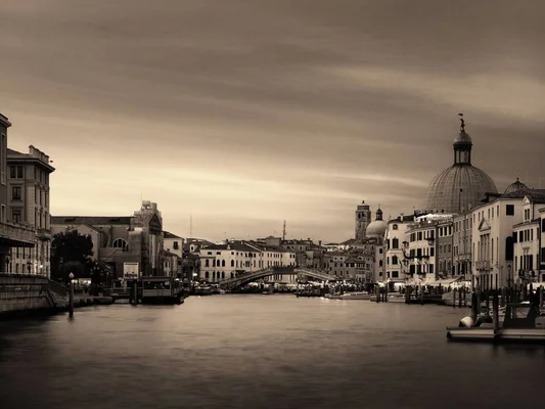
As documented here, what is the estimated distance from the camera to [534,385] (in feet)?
92.9

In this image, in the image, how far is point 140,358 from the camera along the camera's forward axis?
114 ft

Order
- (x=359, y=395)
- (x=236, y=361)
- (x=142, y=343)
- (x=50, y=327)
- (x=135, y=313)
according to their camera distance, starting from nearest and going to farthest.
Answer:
(x=359, y=395) → (x=236, y=361) → (x=142, y=343) → (x=50, y=327) → (x=135, y=313)

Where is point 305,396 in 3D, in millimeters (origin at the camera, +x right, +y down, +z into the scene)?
(795, 4660, 26169)

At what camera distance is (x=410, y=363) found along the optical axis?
3390 centimetres

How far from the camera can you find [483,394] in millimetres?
26725

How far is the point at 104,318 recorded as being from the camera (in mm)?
59105

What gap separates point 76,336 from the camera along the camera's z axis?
43.2 m

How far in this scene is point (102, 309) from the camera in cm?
7411

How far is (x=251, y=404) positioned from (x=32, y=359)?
1144cm

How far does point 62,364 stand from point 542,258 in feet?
151

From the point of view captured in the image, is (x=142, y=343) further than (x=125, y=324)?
No

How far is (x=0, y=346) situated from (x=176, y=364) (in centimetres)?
786

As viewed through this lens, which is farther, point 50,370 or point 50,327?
point 50,327

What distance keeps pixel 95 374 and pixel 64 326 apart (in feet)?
66.1

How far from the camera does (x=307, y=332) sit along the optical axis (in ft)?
160

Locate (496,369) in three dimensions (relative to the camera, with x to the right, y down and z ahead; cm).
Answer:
(655, 483, 3156)

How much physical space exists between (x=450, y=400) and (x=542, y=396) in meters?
2.58

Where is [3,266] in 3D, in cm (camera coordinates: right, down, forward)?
(-1424, 328, 5682)

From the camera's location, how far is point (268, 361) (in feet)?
112

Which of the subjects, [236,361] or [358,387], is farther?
[236,361]

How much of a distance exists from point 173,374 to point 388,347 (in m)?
12.7

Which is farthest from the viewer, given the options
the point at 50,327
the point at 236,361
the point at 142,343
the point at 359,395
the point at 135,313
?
the point at 135,313
